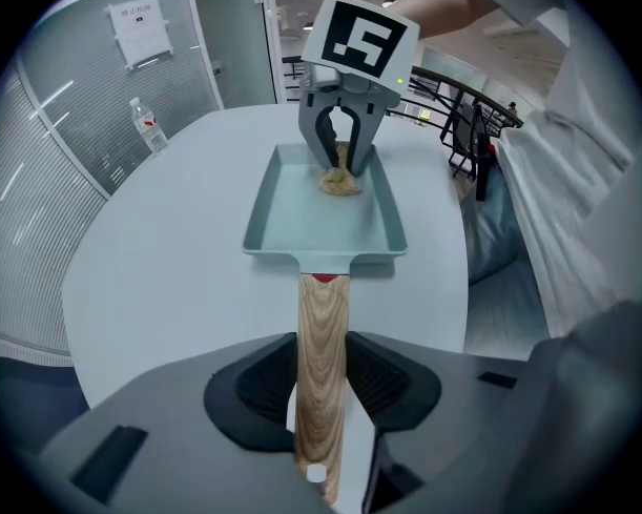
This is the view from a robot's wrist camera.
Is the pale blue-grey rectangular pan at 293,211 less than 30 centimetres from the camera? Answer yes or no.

Yes

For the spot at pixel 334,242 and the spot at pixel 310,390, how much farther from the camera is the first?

Roughly 8.2 centimetres

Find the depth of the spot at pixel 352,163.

Roughly 19.3 centimetres

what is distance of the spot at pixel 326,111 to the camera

Roughly 14.1 centimetres

